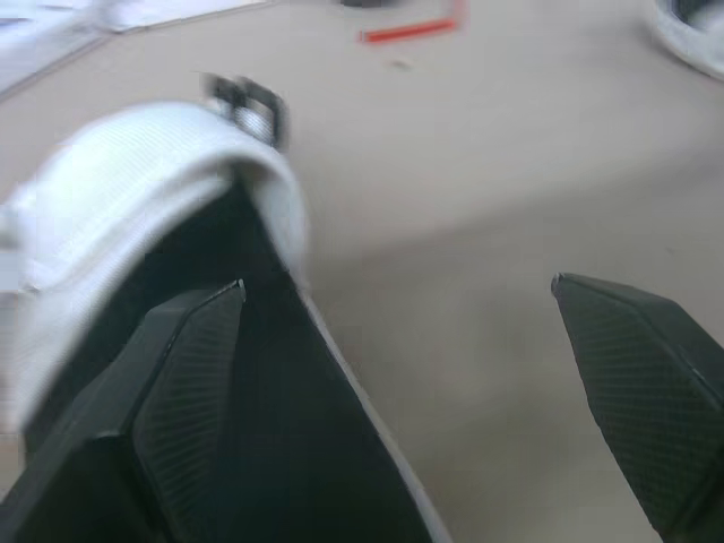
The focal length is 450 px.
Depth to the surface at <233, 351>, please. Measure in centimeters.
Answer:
Approximately 9.3 centimeters.
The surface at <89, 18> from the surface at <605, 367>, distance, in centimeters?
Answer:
Approximately 42.2 centimeters.
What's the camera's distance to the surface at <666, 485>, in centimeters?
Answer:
Approximately 6.5 centimeters.
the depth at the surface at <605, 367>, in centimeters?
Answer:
Approximately 8.2 centimeters.
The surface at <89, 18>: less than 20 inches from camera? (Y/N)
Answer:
Y.
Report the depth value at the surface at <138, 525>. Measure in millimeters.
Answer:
Approximately 59 millimeters.
